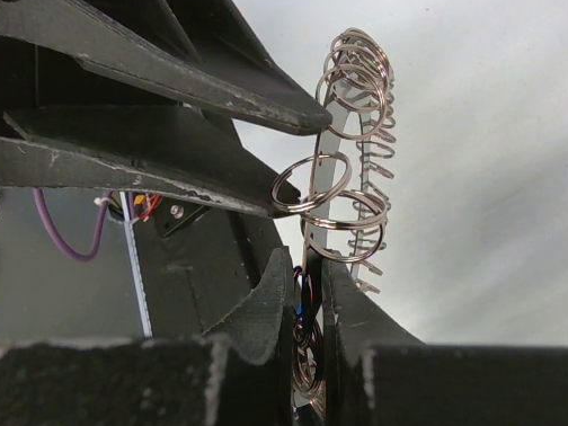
Prompt: Who's closer to the camera, the spot at pixel 242,320 or the spot at pixel 21,69?
Response: the spot at pixel 242,320

Prompt: What is the depth value of the spot at pixel 493,95?
Response: 32.8 centimeters

Prompt: Less than 57 centimeters from the camera: is that where the spot at pixel 526,80 is?
Response: yep

Prompt: At what distance from the camera does the spot at pixel 423,23 appear?
Response: 38.4 centimeters

Prompt: farther from camera: the spot at pixel 527,15 or the spot at pixel 111,326?
Response: the spot at pixel 111,326

